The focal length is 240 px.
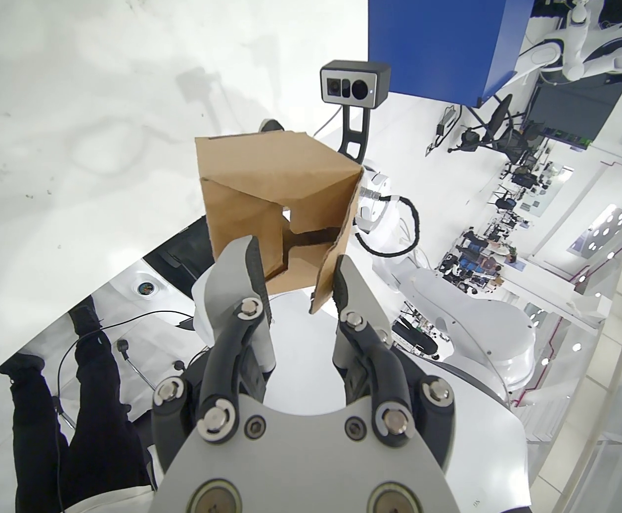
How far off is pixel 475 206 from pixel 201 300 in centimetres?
652.2

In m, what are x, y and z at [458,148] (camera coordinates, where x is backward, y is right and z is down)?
(-2.956, 1.842, -1.352)

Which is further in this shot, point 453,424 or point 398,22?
point 398,22

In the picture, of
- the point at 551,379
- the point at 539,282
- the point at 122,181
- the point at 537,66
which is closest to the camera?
the point at 122,181

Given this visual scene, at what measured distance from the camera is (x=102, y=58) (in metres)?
0.24

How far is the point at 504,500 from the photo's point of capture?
216 millimetres

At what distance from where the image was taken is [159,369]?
144.1 centimetres

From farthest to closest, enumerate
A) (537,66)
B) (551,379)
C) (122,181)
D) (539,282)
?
(539,282)
(551,379)
(537,66)
(122,181)

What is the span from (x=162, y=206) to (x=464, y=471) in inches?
20.42

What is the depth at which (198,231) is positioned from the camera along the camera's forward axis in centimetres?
89.1

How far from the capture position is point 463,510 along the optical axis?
19.7cm

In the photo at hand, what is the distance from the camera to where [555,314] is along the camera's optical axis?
572.7 centimetres

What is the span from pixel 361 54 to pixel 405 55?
50.5cm

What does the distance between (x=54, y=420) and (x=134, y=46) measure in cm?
109.8

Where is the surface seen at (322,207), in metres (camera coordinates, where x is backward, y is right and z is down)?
(-0.137, 0.007, -0.028)

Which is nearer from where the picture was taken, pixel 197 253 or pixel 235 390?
pixel 235 390

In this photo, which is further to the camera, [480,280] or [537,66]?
[480,280]

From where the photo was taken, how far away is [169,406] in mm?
65

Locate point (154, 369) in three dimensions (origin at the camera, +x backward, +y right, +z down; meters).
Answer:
(-1.405, -0.991, 0.711)

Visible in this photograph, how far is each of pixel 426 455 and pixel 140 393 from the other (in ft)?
5.98

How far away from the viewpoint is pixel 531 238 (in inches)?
230.53

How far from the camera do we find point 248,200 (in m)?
0.12

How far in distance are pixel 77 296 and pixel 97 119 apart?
25.5 cm
